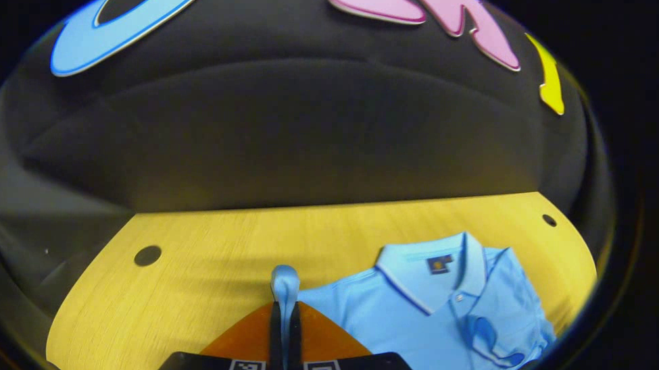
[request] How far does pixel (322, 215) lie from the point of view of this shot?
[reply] 14.1 inches
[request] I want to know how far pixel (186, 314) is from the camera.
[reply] 6.3 inches
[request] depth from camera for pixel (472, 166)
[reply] 12.4 inches
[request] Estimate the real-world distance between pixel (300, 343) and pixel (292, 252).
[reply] 8.1 inches
